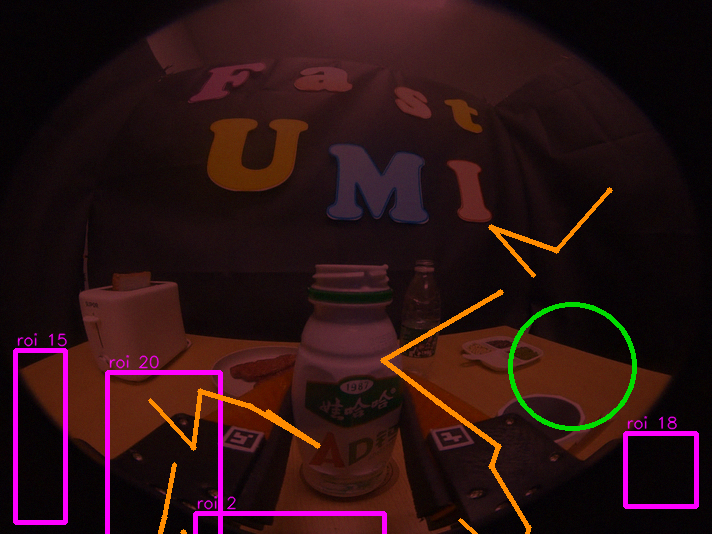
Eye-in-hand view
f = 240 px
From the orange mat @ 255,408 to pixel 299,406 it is 2.1 centimeters.
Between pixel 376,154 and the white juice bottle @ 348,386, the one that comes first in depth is the white juice bottle @ 348,386.
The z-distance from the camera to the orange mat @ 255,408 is 8.5 centimeters.
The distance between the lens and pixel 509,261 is 90.5 centimeters.
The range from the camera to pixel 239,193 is 59.1 centimeters.
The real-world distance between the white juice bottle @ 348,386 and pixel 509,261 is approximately 106.1 centimeters.
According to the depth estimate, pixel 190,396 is 21.4 centimeters from the camera.
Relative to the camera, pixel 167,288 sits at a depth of 33.1 centimeters.
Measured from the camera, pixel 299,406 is 9.2 centimeters away.
